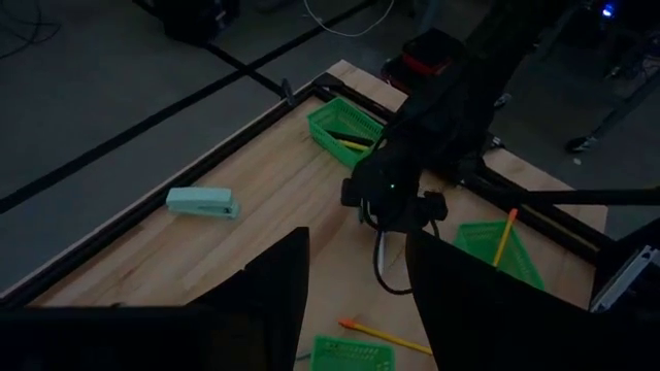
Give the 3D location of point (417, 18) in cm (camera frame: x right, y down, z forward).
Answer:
(75.3, -151.2, 293.8)

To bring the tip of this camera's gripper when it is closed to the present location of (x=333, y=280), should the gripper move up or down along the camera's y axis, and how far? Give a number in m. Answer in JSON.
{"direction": "down", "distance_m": 0.137}

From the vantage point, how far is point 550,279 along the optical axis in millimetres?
633

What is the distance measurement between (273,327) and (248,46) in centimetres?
254.2

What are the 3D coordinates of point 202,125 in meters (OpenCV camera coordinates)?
(-0.715, -0.350, 1.837)

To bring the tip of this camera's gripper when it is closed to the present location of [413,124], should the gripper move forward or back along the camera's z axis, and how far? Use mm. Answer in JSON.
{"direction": "forward", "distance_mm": 346}

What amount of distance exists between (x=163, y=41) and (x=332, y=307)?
7.617 feet

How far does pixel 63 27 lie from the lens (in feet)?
6.976

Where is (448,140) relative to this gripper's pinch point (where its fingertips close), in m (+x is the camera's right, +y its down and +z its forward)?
(0.145, -0.083, 0.336)

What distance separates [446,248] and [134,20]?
286.7 cm

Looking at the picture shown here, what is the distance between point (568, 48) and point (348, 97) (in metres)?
3.177

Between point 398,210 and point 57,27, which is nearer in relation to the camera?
point 398,210

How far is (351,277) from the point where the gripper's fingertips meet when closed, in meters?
0.484

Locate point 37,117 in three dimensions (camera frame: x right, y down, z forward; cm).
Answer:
(-150.9, -36.2, 169.2)

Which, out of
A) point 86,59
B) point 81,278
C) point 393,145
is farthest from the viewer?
point 86,59

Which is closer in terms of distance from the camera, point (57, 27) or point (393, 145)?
point (393, 145)

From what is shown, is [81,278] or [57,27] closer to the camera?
[81,278]

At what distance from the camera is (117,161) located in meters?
1.615

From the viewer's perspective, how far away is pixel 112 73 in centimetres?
195.6

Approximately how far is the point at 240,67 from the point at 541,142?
80.40 inches

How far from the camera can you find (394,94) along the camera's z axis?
0.888 meters

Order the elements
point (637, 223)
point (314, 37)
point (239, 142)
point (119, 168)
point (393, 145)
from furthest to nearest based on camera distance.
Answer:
1. point (314, 37)
2. point (637, 223)
3. point (119, 168)
4. point (239, 142)
5. point (393, 145)

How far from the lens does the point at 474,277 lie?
72 mm

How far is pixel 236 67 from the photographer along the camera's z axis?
218.1 cm

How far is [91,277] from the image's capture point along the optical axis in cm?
50.8

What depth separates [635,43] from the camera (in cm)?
266.4

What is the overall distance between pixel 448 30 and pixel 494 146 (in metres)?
2.370
